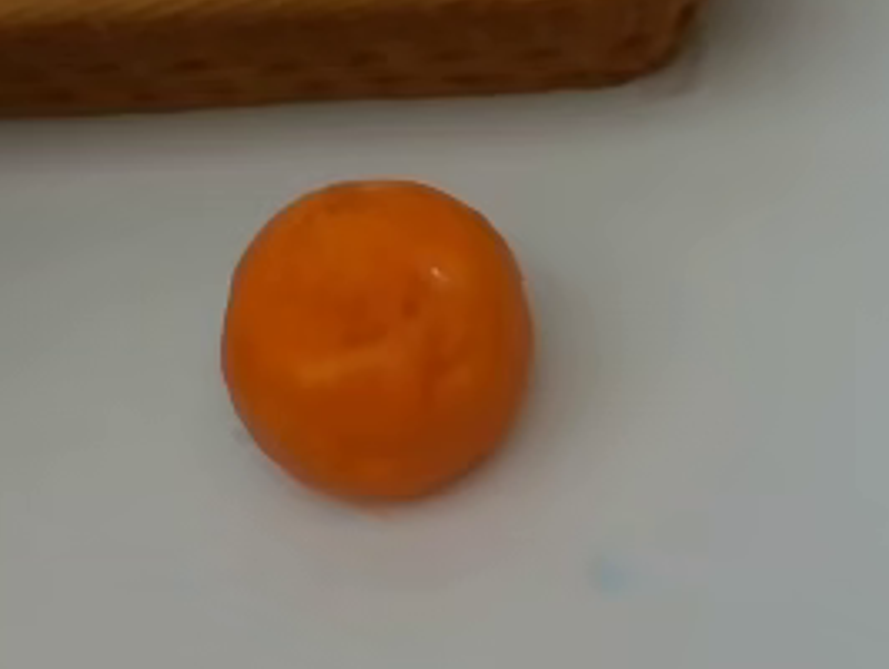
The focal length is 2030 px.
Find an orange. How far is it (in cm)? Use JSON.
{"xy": [375, 326], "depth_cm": 44.6}
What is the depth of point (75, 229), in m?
0.547
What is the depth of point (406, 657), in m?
0.444
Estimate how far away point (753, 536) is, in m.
0.455
